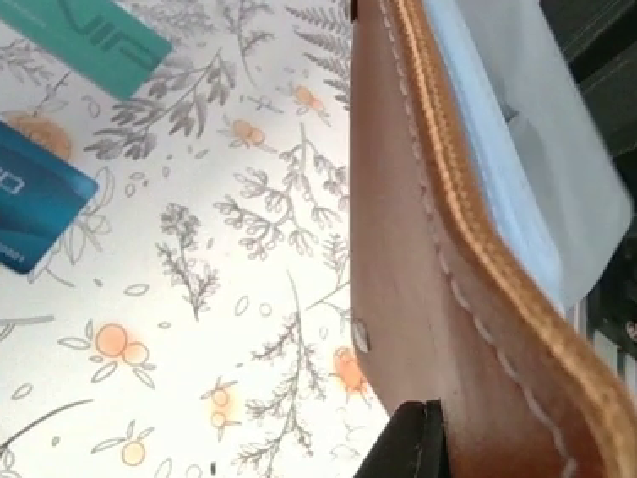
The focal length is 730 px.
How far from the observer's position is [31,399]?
26.9cm

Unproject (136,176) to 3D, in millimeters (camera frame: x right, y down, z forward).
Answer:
(-77, -28, 337)

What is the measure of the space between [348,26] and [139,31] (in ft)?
0.53

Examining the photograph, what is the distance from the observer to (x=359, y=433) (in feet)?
1.09

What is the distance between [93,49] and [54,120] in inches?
1.97

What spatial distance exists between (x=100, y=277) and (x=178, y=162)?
73mm

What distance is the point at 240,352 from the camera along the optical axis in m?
0.32

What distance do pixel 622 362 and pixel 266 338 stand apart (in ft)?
0.87

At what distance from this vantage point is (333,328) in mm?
354

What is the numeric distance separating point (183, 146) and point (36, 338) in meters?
0.12

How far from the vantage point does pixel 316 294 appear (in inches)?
14.14

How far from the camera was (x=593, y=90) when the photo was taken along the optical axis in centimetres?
12.3

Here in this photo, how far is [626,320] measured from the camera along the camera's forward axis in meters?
0.48

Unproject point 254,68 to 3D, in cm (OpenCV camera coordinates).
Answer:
(-3.4, -9.6, 41.7)

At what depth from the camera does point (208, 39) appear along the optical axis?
0.41 meters

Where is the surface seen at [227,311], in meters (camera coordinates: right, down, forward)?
(-0.037, 0.030, 0.328)

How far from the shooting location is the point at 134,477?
27.3 cm
